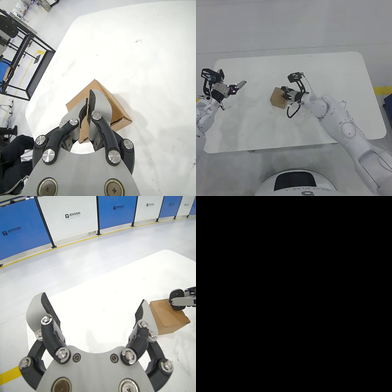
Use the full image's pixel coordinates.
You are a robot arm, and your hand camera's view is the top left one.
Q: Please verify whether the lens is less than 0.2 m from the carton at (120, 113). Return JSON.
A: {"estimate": true}
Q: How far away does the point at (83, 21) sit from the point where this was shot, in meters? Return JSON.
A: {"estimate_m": 0.382}
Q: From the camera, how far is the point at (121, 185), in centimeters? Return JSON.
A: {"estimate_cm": 5.1}
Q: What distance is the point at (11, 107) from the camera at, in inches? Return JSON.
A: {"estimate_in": 87.2}
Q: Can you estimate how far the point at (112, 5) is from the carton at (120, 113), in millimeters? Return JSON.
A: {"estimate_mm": 1842}
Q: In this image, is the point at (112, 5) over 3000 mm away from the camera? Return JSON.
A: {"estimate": false}
